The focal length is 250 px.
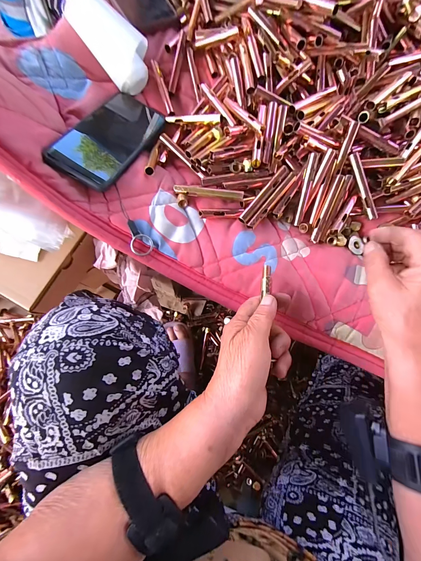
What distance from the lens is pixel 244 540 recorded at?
0.27m

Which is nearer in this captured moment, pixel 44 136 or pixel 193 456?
pixel 193 456

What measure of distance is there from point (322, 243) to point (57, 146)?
0.33m

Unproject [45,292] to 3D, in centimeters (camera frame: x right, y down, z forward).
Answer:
(-23.7, 1.7, 36.4)

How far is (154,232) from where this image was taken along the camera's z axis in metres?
0.29

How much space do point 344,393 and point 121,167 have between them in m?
0.53

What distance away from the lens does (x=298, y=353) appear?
2.048 feet

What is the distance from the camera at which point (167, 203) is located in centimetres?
30.4

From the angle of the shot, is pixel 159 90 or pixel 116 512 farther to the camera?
pixel 159 90

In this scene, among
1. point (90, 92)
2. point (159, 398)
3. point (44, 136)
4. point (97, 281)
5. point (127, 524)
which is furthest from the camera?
point (97, 281)

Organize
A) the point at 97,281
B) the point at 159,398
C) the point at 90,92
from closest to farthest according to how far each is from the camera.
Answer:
the point at 159,398, the point at 90,92, the point at 97,281

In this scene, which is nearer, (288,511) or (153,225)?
(153,225)

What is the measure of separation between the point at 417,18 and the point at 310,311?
0.48m

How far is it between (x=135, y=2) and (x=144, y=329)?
106.6cm

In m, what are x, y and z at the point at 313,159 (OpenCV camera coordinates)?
(0.121, -0.141, 0.294)

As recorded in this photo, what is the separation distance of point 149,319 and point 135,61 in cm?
33.2

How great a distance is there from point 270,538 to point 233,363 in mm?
234

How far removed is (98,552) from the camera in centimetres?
17.2

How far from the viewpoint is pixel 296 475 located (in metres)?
0.38

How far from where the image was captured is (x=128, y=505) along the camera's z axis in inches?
7.15

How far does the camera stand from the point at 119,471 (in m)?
0.19

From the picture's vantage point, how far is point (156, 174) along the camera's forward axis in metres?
0.31

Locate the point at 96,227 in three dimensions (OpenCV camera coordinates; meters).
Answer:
(-0.126, -0.059, 0.278)
